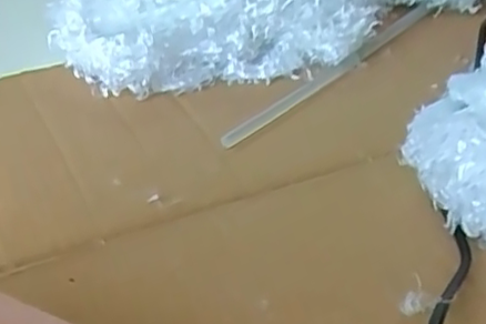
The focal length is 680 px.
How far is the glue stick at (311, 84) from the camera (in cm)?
44.0
